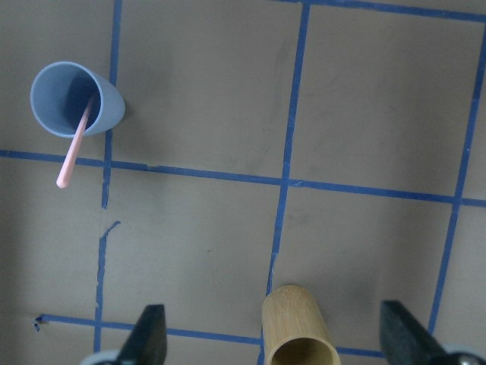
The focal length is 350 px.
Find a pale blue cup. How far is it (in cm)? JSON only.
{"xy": [63, 87], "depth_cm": 41.9}
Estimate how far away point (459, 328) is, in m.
0.507
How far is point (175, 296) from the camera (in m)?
0.511
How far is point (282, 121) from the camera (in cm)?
47.3
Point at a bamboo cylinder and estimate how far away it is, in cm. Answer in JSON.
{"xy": [296, 334], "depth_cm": 37.9}
